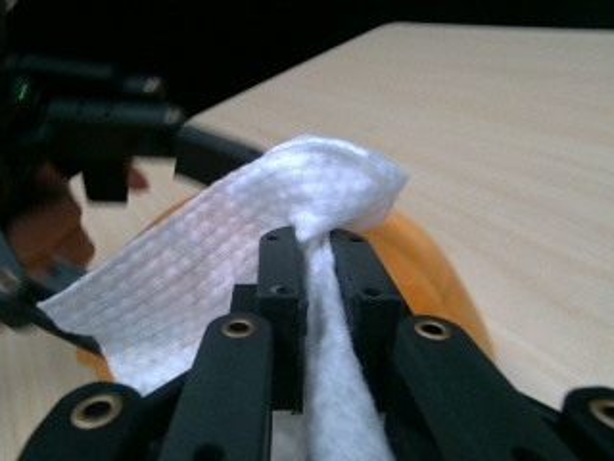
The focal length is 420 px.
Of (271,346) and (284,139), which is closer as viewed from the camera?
(271,346)

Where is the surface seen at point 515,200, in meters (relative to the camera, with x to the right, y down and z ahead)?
(0.128, -0.018, 0.270)

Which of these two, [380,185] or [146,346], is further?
[380,185]

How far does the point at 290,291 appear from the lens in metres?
0.076

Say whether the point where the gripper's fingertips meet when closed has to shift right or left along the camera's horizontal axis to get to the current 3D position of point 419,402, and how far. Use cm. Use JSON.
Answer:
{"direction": "right", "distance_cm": 1.7}

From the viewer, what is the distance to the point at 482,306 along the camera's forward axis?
0.213 meters

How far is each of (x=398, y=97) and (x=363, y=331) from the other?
0.389m

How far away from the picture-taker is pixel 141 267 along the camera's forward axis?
0.099 metres

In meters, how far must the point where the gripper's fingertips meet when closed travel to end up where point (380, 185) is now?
0.034

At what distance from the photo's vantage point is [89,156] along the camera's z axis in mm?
153

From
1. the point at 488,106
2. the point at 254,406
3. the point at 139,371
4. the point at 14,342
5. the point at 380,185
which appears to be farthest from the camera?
the point at 488,106

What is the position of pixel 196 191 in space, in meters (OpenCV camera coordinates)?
(-0.099, -0.035, 0.364)

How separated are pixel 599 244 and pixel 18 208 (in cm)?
27.3

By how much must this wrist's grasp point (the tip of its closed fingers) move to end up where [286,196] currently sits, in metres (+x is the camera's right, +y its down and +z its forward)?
(-0.004, -0.016, 0.004)

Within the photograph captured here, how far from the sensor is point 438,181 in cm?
30.2

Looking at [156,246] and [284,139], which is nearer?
[156,246]

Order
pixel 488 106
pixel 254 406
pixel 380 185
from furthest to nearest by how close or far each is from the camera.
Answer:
1. pixel 488 106
2. pixel 380 185
3. pixel 254 406

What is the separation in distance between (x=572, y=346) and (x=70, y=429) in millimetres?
201

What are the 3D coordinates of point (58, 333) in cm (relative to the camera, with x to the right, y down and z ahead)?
(-5.8, 2.4, 9.2)

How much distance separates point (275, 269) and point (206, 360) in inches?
1.05

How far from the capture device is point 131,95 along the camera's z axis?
16.0cm

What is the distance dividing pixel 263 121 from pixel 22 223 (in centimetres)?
33.2

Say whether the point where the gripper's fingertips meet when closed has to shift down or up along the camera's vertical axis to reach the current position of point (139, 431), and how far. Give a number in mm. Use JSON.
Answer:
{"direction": "down", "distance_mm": 20}

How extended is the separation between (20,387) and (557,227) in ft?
1.050

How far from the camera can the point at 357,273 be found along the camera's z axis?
0.085 m

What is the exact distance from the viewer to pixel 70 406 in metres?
0.053

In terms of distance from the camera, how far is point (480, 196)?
0.914 feet
